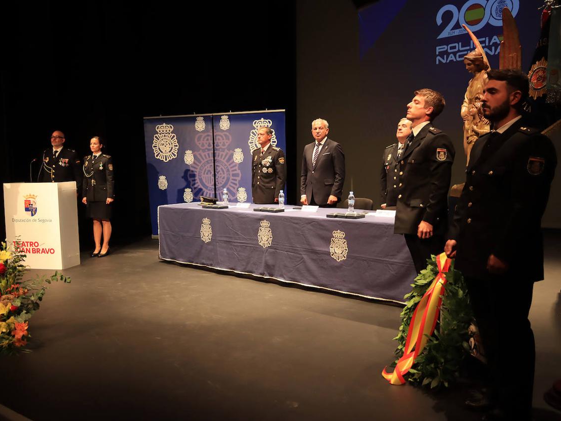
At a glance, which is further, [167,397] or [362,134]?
[362,134]

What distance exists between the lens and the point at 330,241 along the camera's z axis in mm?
3937

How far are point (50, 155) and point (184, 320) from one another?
12.1ft

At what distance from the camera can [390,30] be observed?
722 centimetres

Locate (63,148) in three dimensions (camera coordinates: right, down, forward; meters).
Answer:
(-2.75, -0.78, 6.05)

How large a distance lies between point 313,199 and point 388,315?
195 cm

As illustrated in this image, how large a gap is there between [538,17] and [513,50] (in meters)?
4.22

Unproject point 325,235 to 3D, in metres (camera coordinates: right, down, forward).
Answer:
(0.37, 0.21, 3.96)

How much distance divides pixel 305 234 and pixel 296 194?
429cm

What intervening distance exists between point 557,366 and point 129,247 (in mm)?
5443

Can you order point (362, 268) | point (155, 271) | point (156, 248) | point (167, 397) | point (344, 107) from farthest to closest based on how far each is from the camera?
point (344, 107)
point (156, 248)
point (155, 271)
point (362, 268)
point (167, 397)

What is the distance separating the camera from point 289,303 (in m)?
3.84

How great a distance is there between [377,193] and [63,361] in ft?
19.0

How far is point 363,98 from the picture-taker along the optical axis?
7.59m

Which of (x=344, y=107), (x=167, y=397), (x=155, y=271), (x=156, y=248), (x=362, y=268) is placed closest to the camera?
(x=167, y=397)

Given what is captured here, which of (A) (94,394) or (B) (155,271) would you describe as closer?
(A) (94,394)

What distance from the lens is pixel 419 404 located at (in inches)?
87.3

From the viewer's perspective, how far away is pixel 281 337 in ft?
10.2

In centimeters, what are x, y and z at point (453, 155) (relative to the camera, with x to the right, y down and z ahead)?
(100, -32, 273)

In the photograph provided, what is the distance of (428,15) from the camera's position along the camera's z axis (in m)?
6.89

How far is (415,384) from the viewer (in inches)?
94.7

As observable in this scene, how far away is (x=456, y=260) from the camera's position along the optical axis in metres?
2.02

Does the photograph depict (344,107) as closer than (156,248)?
No
